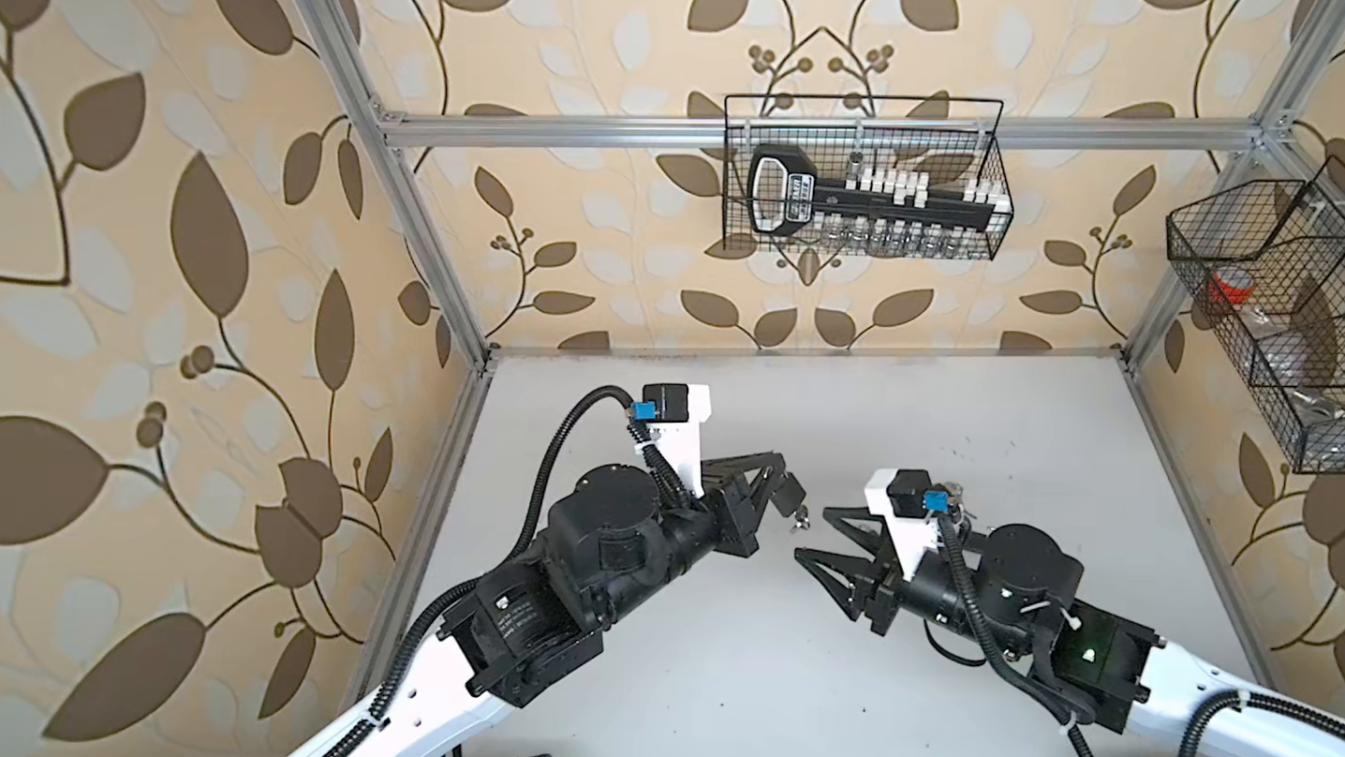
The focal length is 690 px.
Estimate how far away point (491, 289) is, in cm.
117.5
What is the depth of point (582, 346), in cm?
126.9
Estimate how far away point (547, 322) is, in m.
1.221
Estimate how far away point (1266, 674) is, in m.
0.920
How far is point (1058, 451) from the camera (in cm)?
109.4
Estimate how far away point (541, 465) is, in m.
0.586
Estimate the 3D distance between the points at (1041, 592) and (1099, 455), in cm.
69.0
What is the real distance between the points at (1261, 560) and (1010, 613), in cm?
68.1
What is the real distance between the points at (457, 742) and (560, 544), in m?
0.144
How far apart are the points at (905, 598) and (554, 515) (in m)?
0.308
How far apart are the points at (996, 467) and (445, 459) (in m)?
0.900
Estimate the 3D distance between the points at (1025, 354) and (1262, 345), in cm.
53.1
